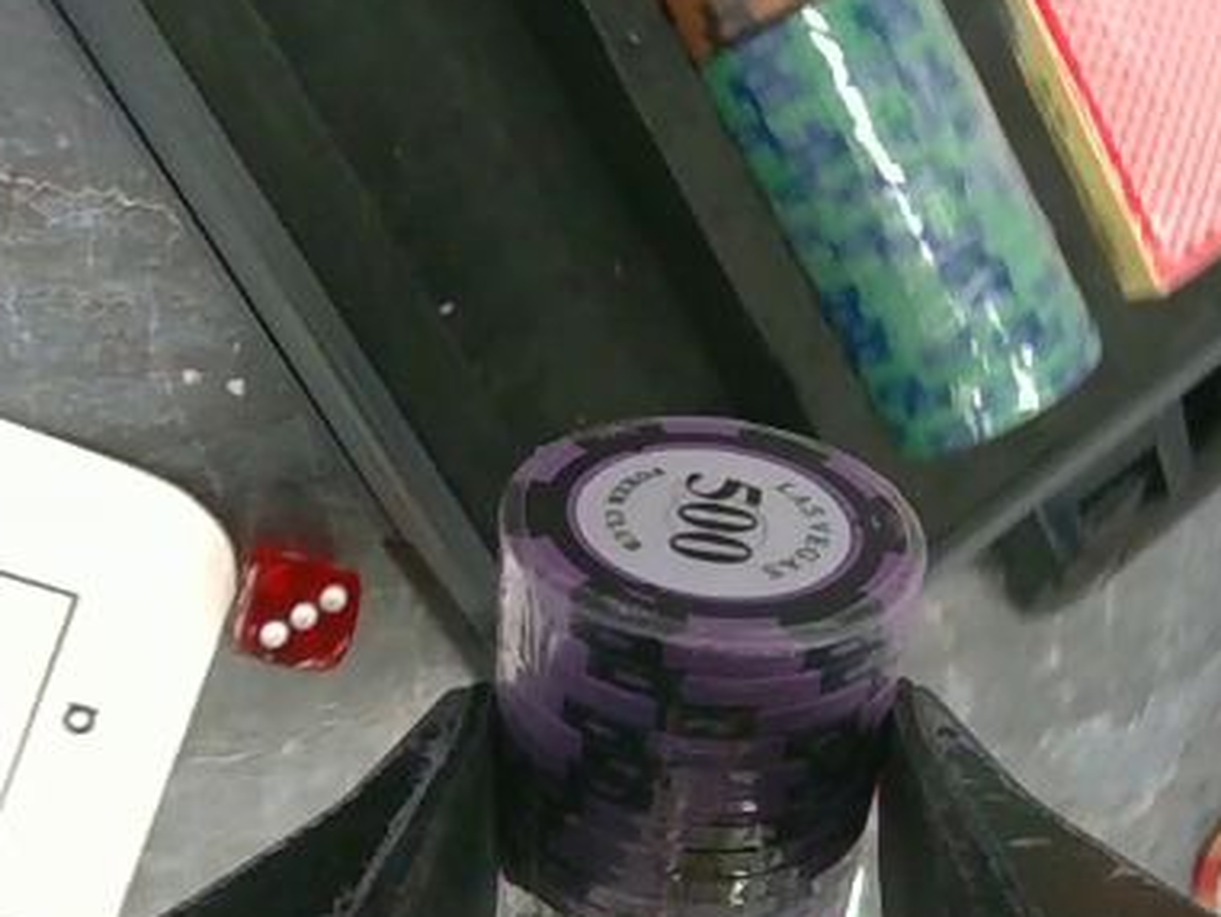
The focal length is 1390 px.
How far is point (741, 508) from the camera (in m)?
0.131
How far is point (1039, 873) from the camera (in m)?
0.093
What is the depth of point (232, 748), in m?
0.234
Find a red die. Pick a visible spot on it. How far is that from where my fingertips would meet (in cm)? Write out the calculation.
Where the fingertips would meet: pixel (695, 727), depth ≈ 14.9 cm
Red die: pixel (299, 594), depth ≈ 22.1 cm
Forward = object depth - fingertip depth = 22.1 - 14.9 = 7.2 cm
Right of the fingertips ≈ -6.4 cm
Down from the fingertips ≈ -1.2 cm
Total distance = sqrt(forward^2 + right^2 + down^2) = sqrt(7.2^2 + (-6.4)^2 + (-1.2)^2) = 9.7 cm
